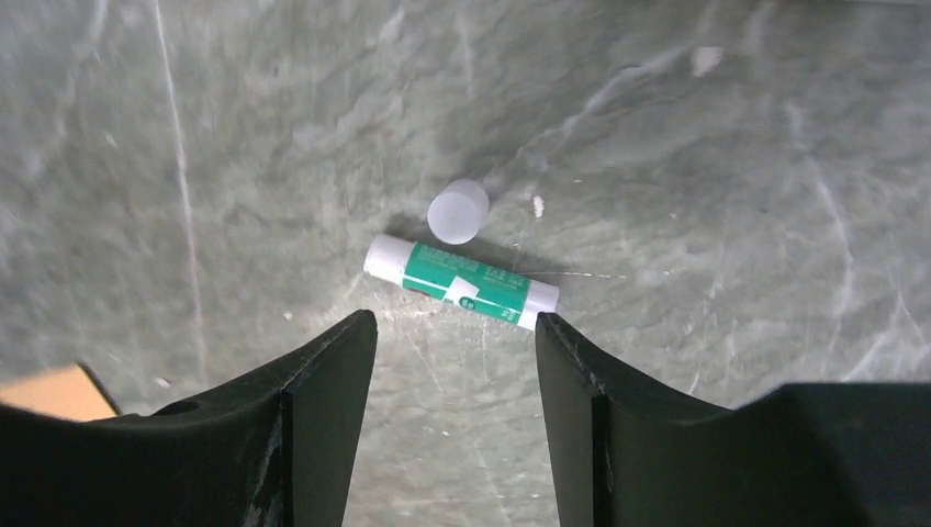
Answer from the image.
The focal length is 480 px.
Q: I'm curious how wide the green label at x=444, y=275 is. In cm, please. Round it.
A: 2 centimetres.
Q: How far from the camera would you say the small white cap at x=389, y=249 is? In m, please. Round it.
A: 0.19 metres.
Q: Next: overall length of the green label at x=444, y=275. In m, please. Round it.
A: 0.05 metres.
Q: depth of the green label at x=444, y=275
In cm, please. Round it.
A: 18 centimetres.
